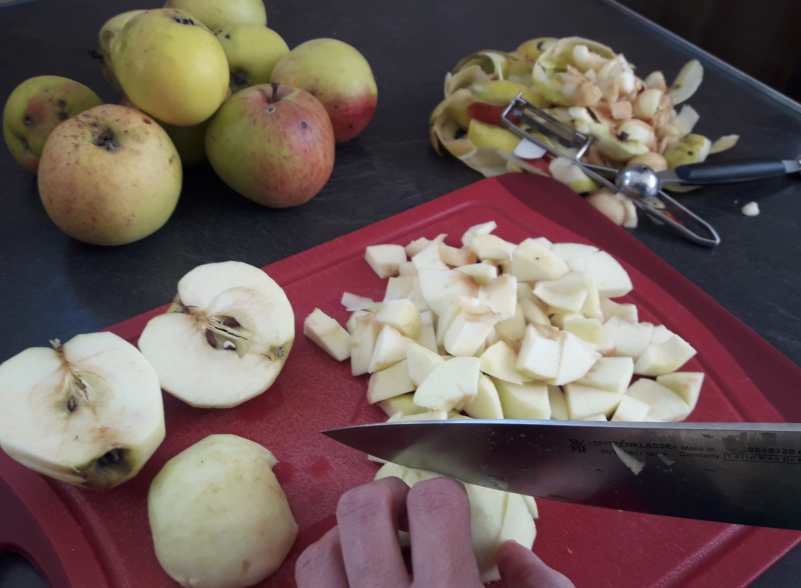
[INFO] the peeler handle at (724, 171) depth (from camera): 50.7 centimeters
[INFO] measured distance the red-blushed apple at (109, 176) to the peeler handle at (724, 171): 36.6 centimeters
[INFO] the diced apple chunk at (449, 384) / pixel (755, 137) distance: 36.6 centimeters
